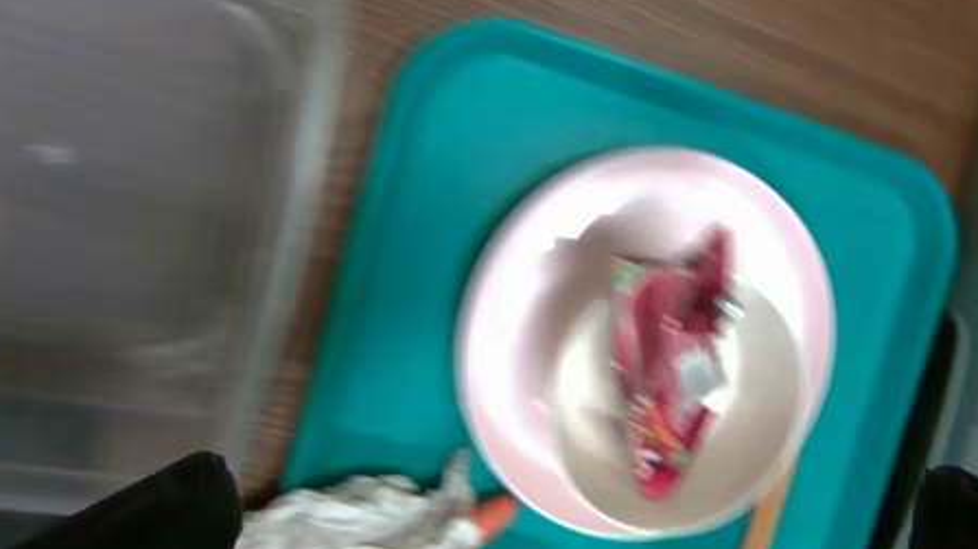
Question: If the white tissue seen at (373, 534) were moved farther out on its current side of the gripper, which way would it go in the image, left or right?
Answer: Left.

Question: To back away from the white bowl seen at (642, 197), should the gripper move toward the right or left side of the image?
Answer: Left.

